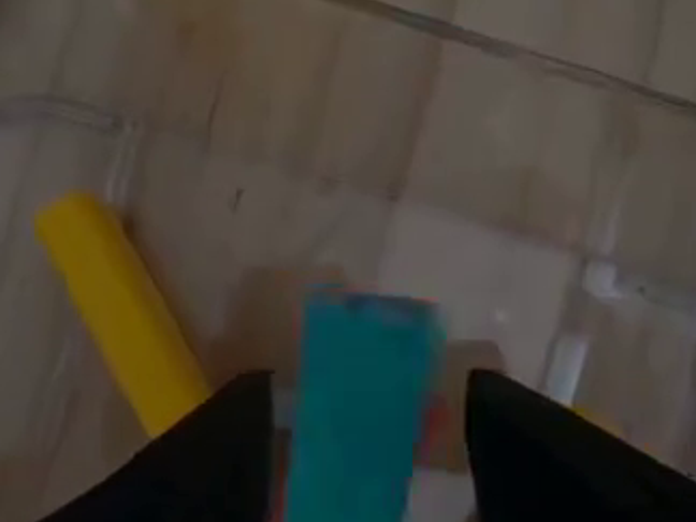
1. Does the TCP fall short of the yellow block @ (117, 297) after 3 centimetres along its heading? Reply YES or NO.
YES
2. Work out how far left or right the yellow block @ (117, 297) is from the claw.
left 5.4 centimetres
